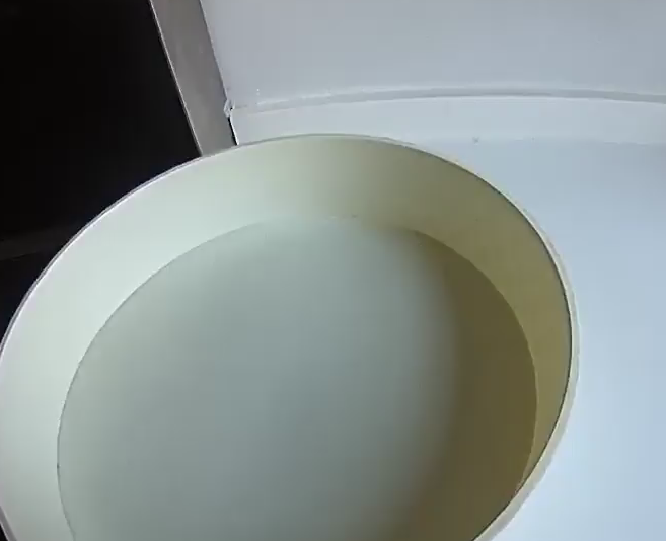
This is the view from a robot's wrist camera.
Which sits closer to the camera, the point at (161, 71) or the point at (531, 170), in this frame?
Going with the point at (161, 71).

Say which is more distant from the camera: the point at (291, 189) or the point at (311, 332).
I'd go with the point at (291, 189).

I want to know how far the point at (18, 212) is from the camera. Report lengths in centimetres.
Somewhere near 47.6 cm.

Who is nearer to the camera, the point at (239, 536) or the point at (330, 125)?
The point at (239, 536).

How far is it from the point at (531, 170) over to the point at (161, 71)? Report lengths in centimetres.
roughly 27.2 cm

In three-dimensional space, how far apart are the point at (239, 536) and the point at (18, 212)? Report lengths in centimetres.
They're about 35.3 cm apart.

